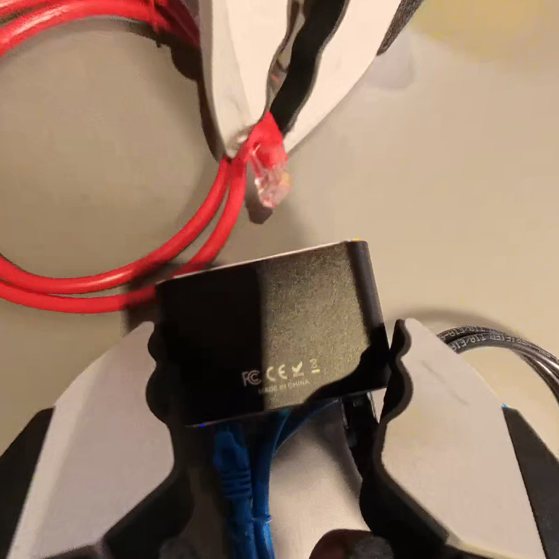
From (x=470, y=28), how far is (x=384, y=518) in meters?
0.261

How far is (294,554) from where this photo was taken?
0.130 meters

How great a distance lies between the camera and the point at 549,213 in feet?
0.675

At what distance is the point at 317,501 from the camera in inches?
5.43

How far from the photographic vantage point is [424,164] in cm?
20.0

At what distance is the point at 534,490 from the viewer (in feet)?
0.205

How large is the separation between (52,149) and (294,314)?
124 millimetres

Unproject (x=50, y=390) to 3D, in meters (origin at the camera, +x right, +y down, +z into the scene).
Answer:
(-0.085, 0.042, 0.135)

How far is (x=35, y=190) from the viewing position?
0.523 ft

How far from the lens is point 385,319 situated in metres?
0.169

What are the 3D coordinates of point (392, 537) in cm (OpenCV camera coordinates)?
(2.2, 4.9, 6.3)

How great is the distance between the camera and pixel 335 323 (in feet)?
0.403

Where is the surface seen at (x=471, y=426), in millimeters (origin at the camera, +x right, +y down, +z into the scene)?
(42, 33, 77)

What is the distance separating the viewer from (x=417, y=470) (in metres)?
0.067
